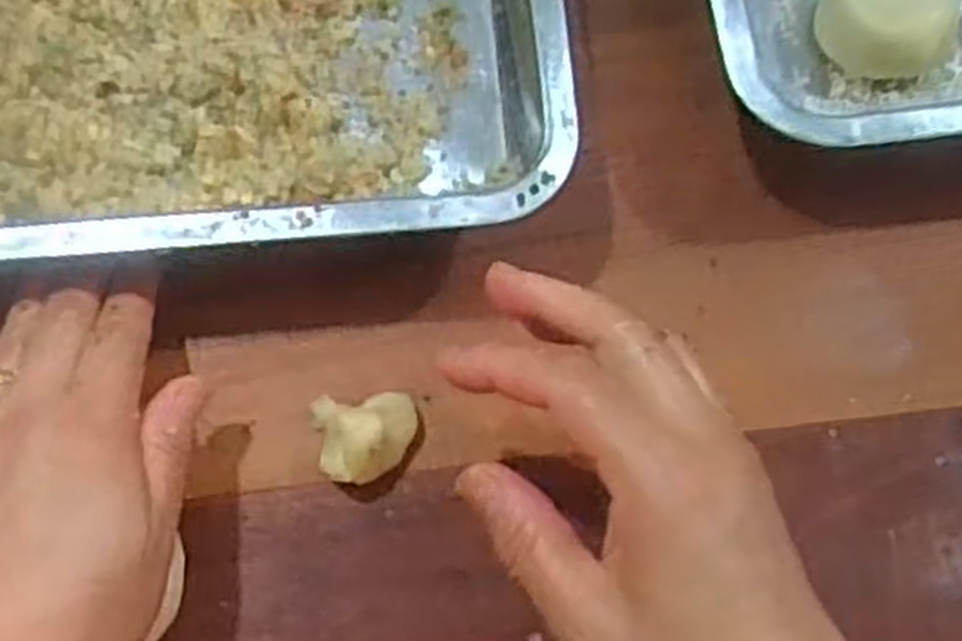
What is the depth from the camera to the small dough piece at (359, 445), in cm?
39.4
